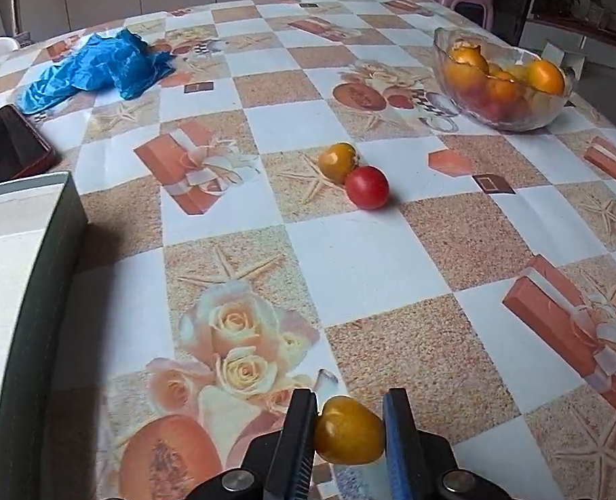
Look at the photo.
**In terms of depth, which comes first from the camera: pixel (562, 122) or pixel (35, 156)?
A. pixel (562, 122)
B. pixel (35, 156)**
B. pixel (35, 156)

**which is deeper pixel (311, 42) or pixel (349, 84)
A. pixel (311, 42)
B. pixel (349, 84)**
A. pixel (311, 42)

**Pixel (378, 481) is less than 25 cm from camera, true?
A. No
B. Yes**
B. Yes

